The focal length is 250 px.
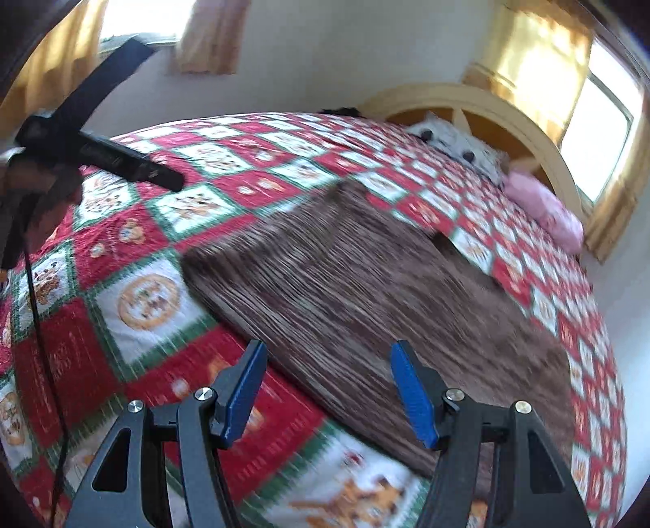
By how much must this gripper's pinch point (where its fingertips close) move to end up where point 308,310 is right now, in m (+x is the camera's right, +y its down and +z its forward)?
(-0.015, -0.013, 0.053)

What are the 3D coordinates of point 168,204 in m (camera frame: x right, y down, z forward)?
(-0.176, -0.082, 0.226)

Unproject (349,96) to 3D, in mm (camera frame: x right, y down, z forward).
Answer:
(174, -1420, 1547)

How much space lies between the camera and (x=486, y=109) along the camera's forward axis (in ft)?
3.51

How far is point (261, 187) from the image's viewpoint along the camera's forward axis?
305mm

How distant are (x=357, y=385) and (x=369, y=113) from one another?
6.331 ft

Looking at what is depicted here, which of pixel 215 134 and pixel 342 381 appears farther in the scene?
pixel 215 134

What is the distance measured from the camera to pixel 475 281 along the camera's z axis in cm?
28.8

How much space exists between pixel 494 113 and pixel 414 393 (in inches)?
70.43

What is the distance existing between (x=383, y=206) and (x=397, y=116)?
156.4cm

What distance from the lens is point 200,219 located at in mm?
226

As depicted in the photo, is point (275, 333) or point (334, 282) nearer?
point (275, 333)

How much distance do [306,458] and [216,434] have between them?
8.0cm

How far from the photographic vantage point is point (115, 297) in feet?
0.45

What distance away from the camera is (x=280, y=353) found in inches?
5.94

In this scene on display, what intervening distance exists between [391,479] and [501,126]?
5.897ft

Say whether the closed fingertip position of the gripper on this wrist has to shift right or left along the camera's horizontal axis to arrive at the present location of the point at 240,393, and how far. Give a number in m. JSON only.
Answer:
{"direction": "left", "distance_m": 0.032}

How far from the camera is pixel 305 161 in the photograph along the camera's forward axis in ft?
1.33

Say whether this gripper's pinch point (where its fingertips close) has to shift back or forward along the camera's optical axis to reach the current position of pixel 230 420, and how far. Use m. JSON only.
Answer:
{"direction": "back", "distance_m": 0.065}

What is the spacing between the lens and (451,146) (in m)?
1.12

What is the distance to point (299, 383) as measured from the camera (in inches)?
5.58

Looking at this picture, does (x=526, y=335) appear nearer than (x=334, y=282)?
No

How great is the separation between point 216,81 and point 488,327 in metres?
1.62

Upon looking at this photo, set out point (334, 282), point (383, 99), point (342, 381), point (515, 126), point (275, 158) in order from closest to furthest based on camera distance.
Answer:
point (342, 381)
point (334, 282)
point (275, 158)
point (515, 126)
point (383, 99)

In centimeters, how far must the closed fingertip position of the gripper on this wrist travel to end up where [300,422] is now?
5.0

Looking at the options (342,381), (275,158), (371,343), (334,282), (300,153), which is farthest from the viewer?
(300,153)

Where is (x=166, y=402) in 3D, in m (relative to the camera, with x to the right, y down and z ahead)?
(-0.093, 0.071, 0.109)
